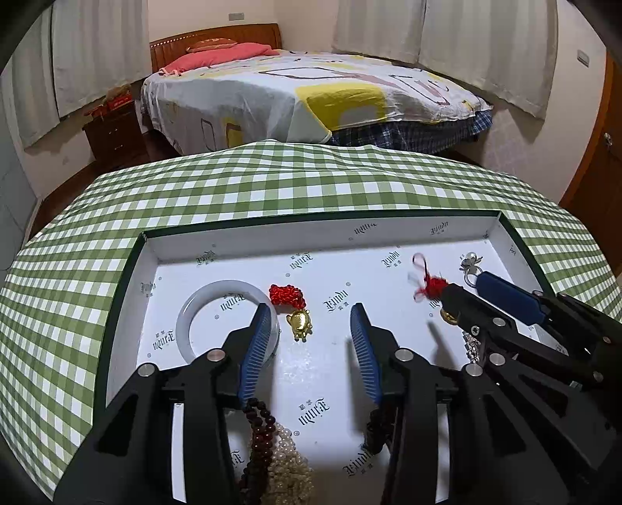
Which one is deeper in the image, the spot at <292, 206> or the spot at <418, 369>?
spot at <292, 206>
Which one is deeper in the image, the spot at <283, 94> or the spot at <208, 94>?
spot at <208, 94>
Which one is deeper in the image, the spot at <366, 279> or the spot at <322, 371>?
spot at <366, 279>
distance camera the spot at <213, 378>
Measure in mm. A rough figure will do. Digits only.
66
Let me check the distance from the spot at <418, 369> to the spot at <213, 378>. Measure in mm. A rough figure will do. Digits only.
69
